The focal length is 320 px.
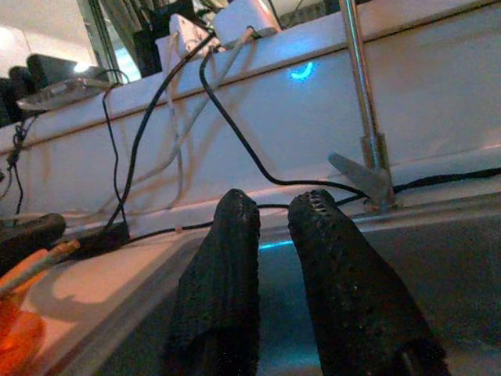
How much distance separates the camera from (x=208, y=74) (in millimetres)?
402

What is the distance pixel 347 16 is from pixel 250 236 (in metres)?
0.328

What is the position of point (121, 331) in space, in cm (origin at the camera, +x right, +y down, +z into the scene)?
(-10.6, 12.4, 26.3)

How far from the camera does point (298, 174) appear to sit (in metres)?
0.424

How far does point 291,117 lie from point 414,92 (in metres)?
0.151

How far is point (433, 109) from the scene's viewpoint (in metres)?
0.377

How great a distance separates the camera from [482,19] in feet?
1.117

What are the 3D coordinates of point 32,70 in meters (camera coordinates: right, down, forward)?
(-0.377, -0.199, 0.549)

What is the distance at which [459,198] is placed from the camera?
0.340m

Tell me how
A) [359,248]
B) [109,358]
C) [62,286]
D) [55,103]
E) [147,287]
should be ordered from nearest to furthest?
[359,248], [109,358], [147,287], [62,286], [55,103]

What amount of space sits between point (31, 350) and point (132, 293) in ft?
0.311

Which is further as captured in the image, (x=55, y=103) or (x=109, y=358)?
(x=55, y=103)

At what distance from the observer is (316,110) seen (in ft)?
1.296

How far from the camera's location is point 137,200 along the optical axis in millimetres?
514

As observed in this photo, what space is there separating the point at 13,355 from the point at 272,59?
378 millimetres

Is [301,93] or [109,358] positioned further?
[301,93]

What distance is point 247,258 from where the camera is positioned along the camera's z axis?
0.070 metres
